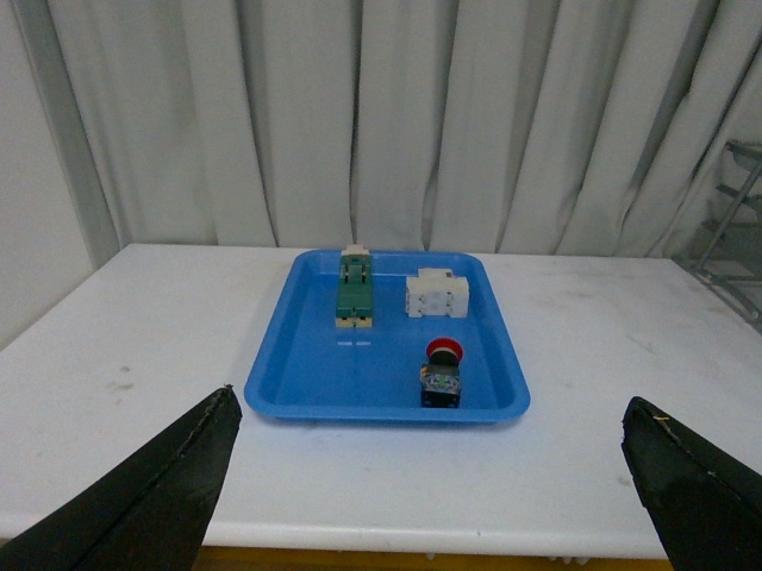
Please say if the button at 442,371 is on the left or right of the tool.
Easy: right.
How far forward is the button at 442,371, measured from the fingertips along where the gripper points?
0.278 meters ahead.
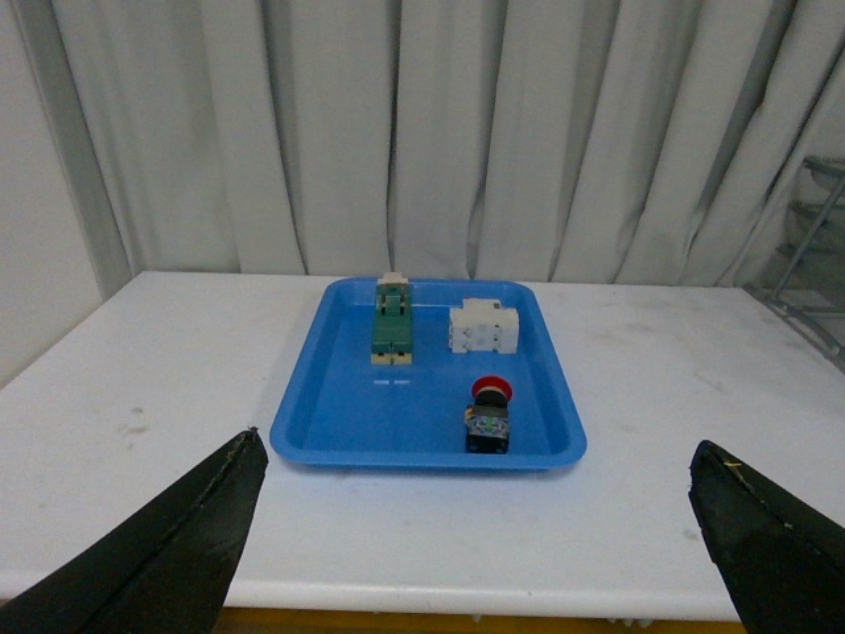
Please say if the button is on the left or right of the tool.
Easy: right.
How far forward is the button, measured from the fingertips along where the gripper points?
0.275 meters ahead.
